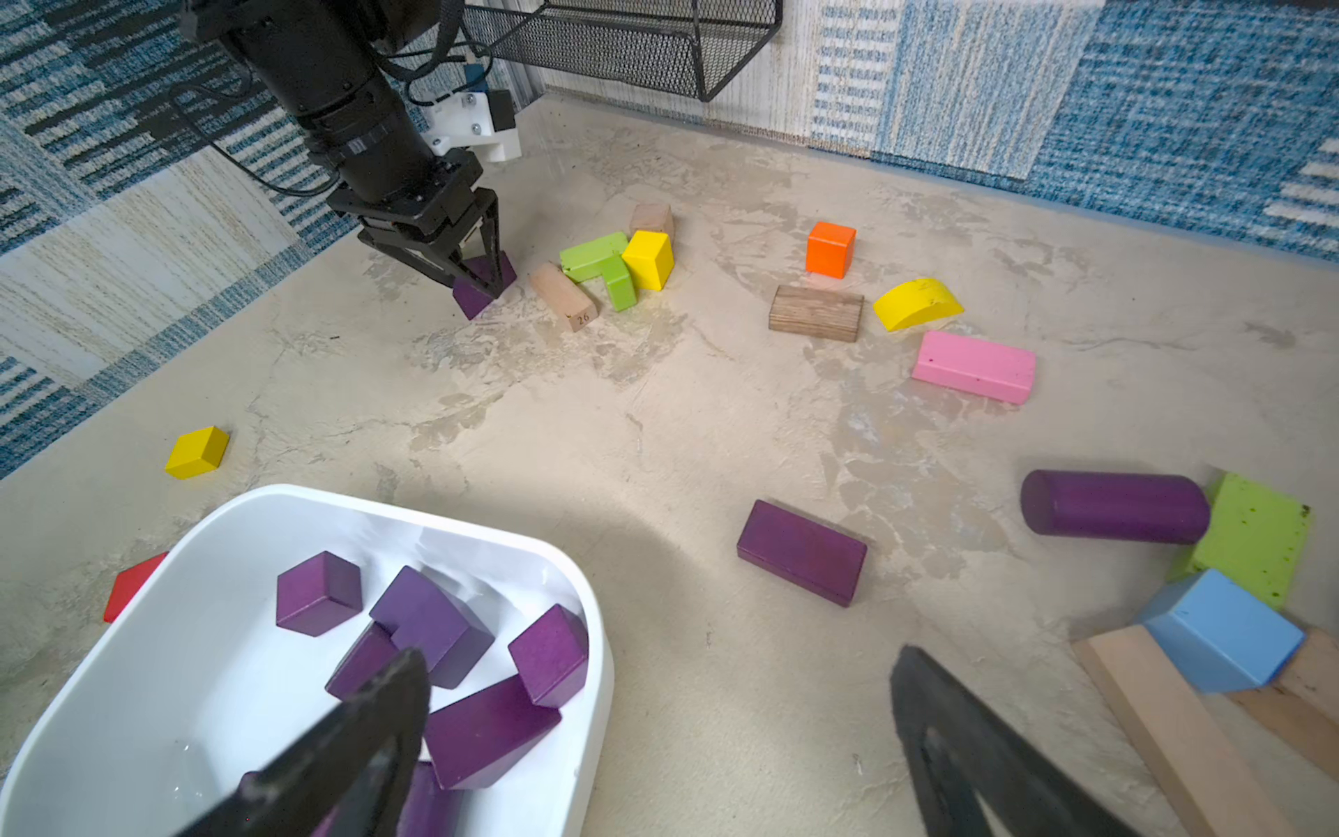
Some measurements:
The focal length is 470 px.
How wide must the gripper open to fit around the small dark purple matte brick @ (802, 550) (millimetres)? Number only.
31
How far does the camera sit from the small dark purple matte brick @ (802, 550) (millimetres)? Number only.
241
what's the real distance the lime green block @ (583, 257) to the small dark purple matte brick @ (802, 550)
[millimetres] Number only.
287
